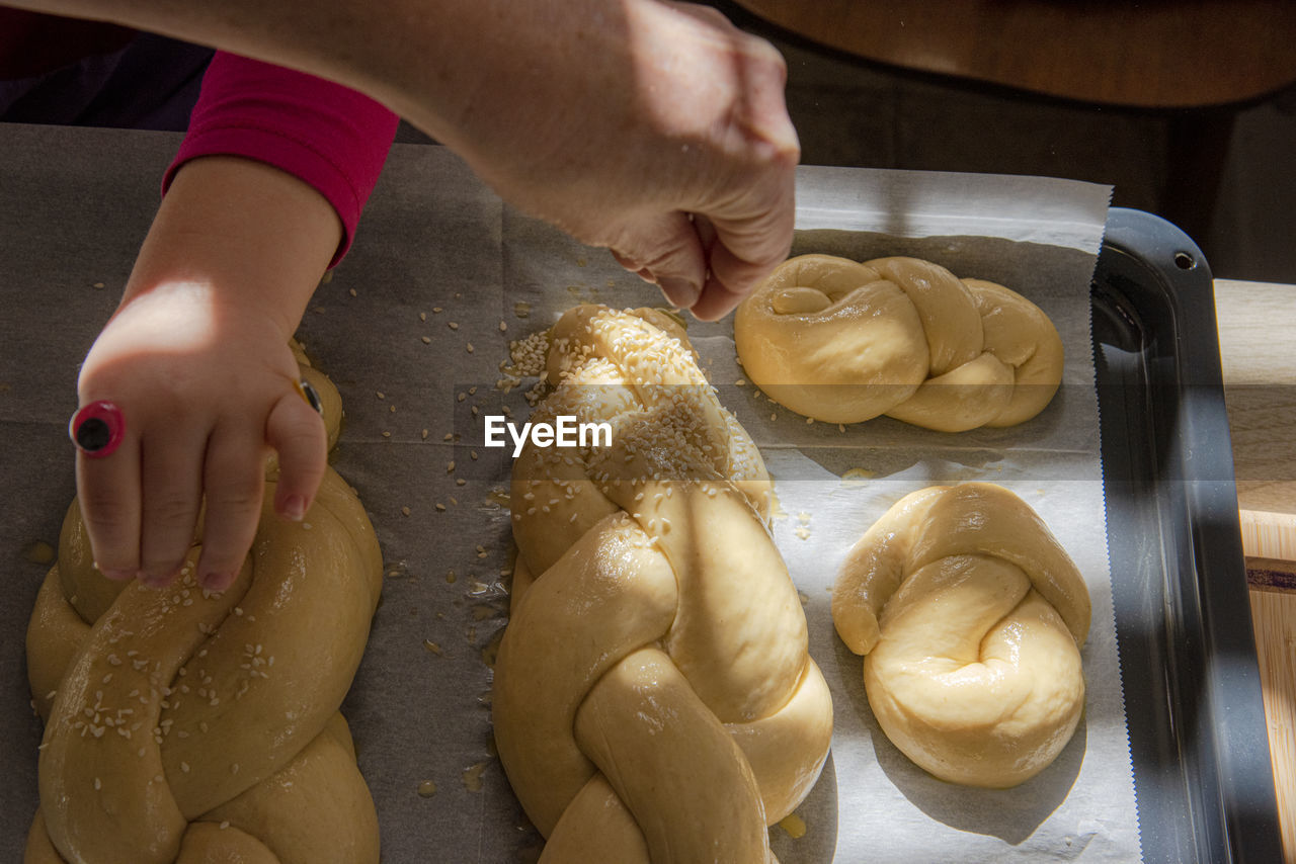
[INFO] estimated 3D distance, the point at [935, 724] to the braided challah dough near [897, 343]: 165 millimeters
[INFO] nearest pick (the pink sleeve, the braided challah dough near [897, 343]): the pink sleeve
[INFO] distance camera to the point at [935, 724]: 466 millimeters
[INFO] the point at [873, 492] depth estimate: 534 millimeters
